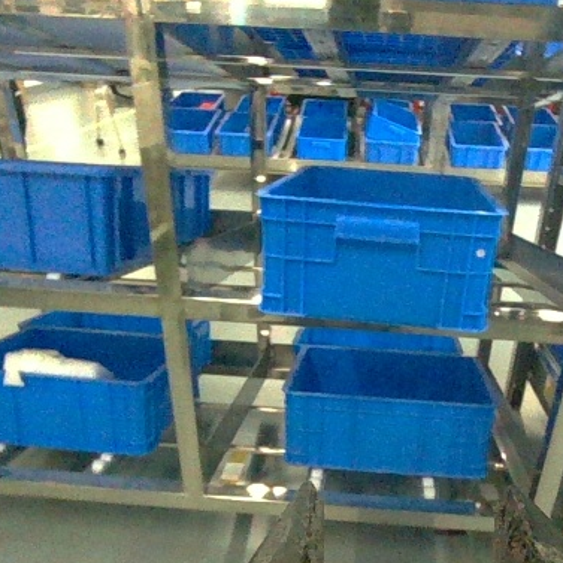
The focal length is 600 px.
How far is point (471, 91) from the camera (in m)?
1.209
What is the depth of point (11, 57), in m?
1.097
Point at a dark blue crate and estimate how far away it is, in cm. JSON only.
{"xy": [118, 415], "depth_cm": 120.4}
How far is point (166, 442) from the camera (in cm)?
137.0
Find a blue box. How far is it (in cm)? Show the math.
Location: (366, 409)
Edge pixels: (287, 404), (493, 419)
Size in the image = √((493 − 287)² + (419 − 404)²) = 207 px
Actual size ≈ 39.8 cm
Depth = focal length × actual size / size in the image = 600 × 39.8 / 207 = 115.4 cm
